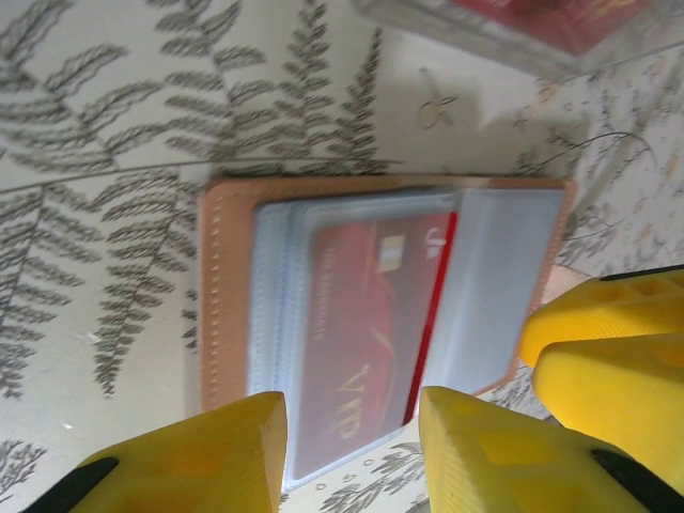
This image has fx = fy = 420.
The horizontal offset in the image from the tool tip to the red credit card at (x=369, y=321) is 0.5 cm right.
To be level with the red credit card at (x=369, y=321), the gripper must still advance 3.4 cm.
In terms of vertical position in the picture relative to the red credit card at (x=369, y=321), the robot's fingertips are further down.
